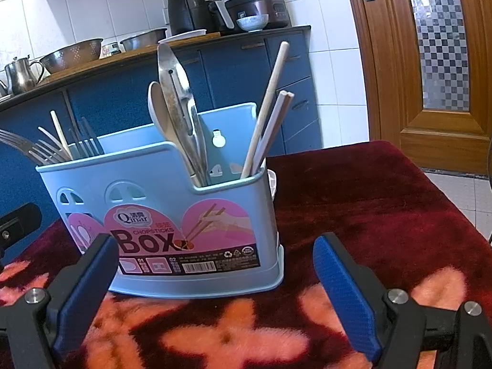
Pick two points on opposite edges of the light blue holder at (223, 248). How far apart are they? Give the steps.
True size ≈ 15.6 cm
Opposite edges: (143, 125), (178, 298)
Size in pixels = √((178 − 143)² + (298 − 125)²) = 177 px
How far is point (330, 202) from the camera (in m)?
0.320
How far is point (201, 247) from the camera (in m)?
0.214
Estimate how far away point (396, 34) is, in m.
1.093
